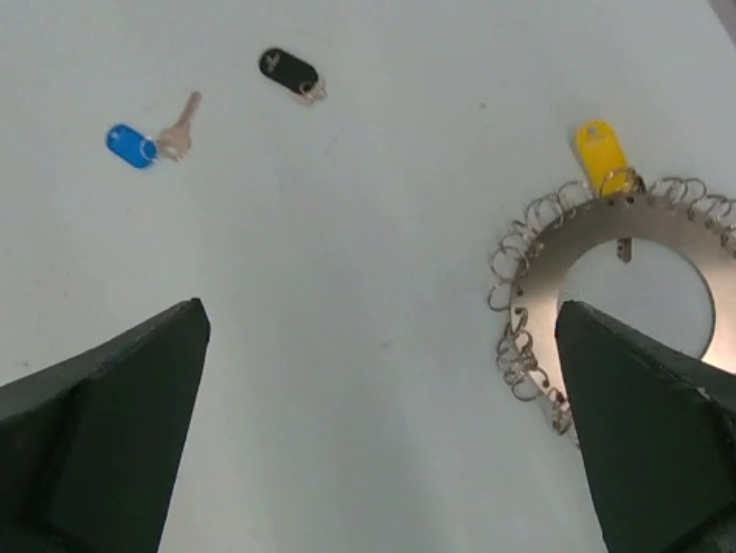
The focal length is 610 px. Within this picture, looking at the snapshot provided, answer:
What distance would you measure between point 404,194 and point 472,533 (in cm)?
20.8

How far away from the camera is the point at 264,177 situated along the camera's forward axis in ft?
1.37

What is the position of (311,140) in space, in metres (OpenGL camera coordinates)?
(-0.039, 0.093, -0.413)

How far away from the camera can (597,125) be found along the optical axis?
0.36 m

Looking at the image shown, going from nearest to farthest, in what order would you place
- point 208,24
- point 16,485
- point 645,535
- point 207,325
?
1. point 16,485
2. point 645,535
3. point 207,325
4. point 208,24

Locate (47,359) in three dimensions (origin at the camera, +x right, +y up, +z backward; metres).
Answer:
(-0.228, -0.059, -0.439)

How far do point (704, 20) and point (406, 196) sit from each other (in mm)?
215

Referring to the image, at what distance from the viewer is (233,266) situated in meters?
0.41

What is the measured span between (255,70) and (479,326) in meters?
0.24

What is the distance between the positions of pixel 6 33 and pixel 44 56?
46 millimetres

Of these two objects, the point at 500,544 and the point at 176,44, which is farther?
the point at 176,44

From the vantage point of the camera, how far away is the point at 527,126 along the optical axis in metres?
0.38

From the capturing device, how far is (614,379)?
0.11m

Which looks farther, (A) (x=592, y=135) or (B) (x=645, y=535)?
(A) (x=592, y=135)

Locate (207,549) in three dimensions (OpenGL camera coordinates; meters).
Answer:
(-0.101, -0.171, -0.392)

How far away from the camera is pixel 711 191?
0.35 m

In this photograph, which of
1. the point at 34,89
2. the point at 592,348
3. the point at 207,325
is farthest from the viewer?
the point at 34,89

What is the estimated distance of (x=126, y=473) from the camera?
0.353 feet

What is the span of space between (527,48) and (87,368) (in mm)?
360

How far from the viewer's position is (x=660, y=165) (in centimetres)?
35.5

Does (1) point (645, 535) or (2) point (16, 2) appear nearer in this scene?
(1) point (645, 535)

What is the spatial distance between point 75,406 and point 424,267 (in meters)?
0.30

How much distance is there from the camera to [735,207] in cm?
34.2
